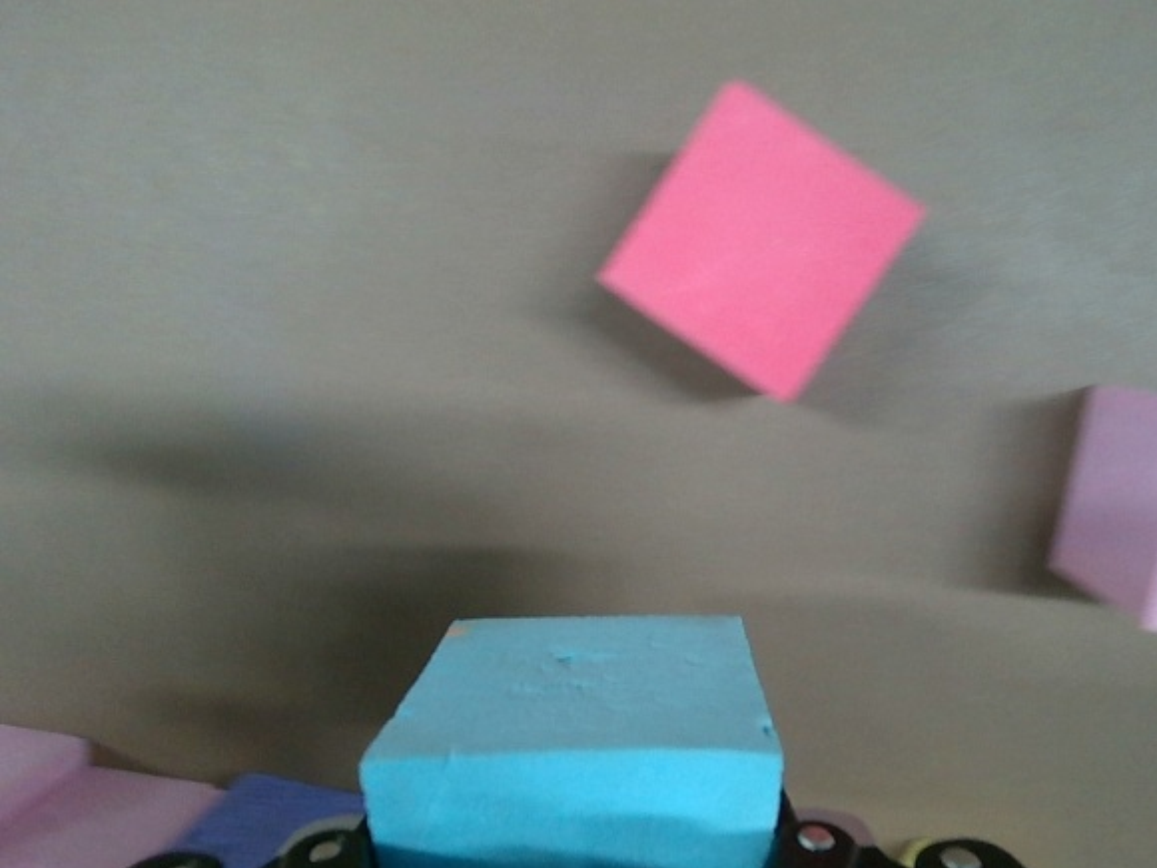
Could you tell me whether the pink block at (765, 236) would fit into a gap 4 inches wide? (yes/no)

Yes

Which is farther from the spot the photo was taken from, the light blue block at (569, 781) or the pink block at (765, 236)? Reply in plain English.

Probably the pink block.

What distance is there between the pink block at (765, 236) and the light blue block at (569, 781)? Reply in plain English.

Roughly 5.6 inches in a straight line.

